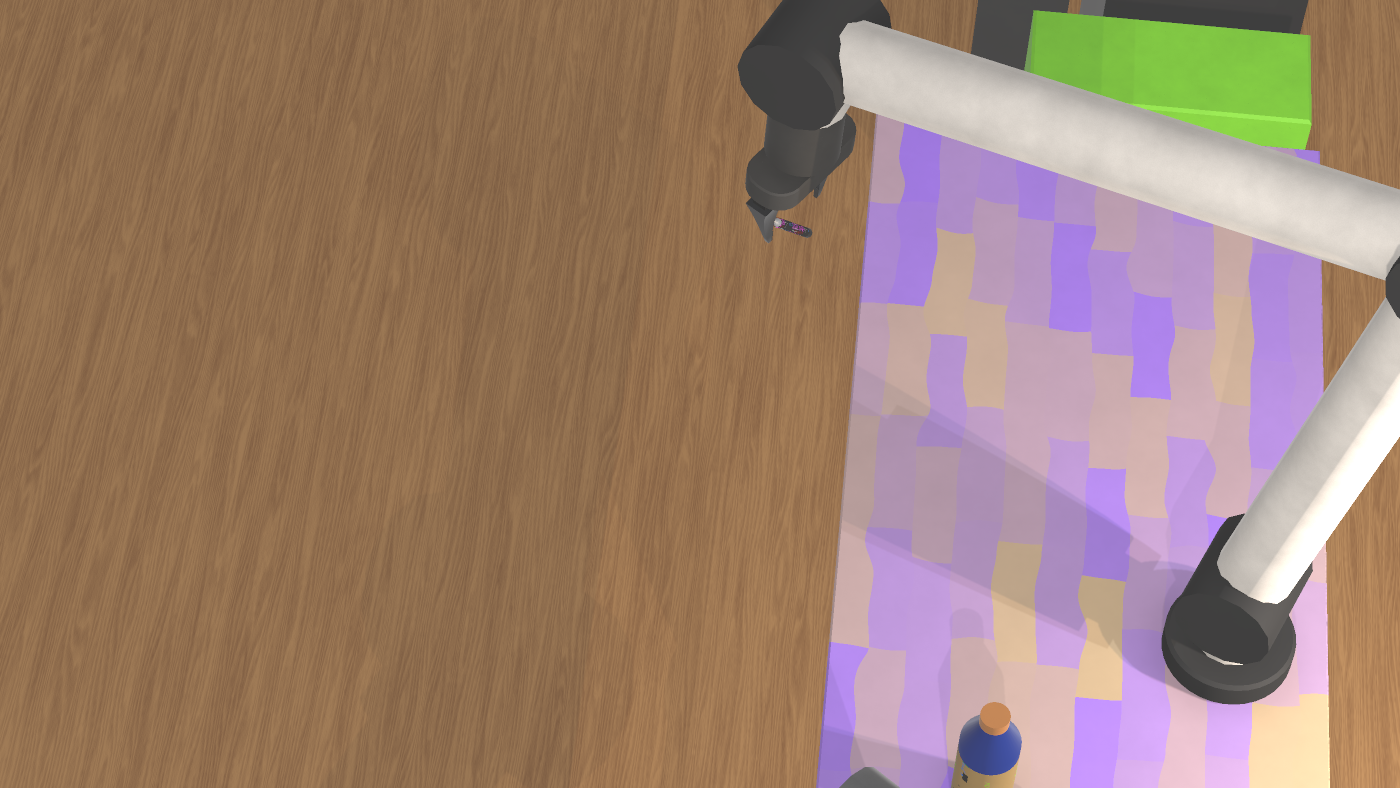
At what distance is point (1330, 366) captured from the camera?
4.51 meters

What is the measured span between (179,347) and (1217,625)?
66.04 inches

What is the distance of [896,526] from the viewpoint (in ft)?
11.72

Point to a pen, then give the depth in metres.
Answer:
(792, 227), 3.334 metres

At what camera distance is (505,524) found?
14.170 ft

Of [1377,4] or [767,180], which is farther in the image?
[1377,4]

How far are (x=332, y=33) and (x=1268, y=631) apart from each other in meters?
2.00

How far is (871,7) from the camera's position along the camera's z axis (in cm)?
310.0

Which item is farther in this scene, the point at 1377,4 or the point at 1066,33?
the point at 1377,4

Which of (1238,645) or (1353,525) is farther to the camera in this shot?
(1353,525)

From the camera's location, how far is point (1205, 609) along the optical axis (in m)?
3.35

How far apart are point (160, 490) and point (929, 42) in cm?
162.9

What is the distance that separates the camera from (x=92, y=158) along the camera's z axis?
466.7 cm

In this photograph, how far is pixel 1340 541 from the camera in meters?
4.34

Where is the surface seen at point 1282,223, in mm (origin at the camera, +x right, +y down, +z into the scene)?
(508, -149, 2909)

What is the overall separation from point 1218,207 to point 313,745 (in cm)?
162.1

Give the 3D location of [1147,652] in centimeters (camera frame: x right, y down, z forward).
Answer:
(46.8, 27.0, 348.6)

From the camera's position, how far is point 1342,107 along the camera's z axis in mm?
4787
